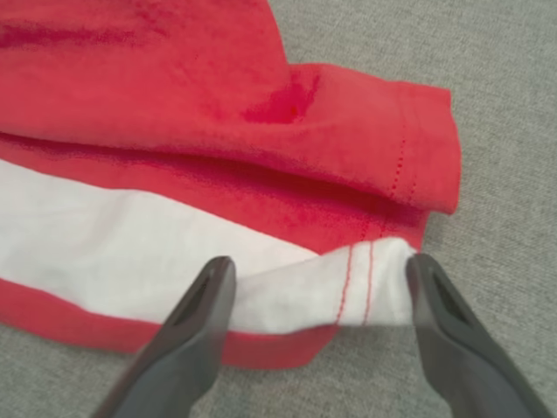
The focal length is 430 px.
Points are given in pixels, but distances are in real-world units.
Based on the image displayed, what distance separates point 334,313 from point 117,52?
119 millimetres

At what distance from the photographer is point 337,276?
0.344 feet

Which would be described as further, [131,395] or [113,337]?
[113,337]

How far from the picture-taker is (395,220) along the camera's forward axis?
0.133 m

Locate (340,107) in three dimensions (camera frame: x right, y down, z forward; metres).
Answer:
(0.019, -0.031, 0.135)

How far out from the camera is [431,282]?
0.302 feet

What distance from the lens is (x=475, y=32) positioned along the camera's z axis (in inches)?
7.51

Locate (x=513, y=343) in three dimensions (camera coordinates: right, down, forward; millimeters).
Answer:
(69, 40, 121)

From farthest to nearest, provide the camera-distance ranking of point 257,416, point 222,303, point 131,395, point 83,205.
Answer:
1. point 83,205
2. point 257,416
3. point 222,303
4. point 131,395

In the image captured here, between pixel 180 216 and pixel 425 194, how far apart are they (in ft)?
0.230

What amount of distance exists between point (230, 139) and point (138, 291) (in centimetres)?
5.1

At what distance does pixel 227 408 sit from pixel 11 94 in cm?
12.6

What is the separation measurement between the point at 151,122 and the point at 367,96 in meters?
0.068

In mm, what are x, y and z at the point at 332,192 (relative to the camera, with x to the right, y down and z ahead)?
(17, -5, 136)

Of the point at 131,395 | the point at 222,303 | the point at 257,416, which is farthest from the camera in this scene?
the point at 257,416

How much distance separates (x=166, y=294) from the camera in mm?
118

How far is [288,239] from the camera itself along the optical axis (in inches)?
5.11

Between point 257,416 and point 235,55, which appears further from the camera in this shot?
point 235,55

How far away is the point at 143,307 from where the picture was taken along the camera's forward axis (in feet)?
0.387

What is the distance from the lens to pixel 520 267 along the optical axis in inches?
5.22

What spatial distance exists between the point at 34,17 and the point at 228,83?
7.0cm

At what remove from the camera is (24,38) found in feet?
0.510
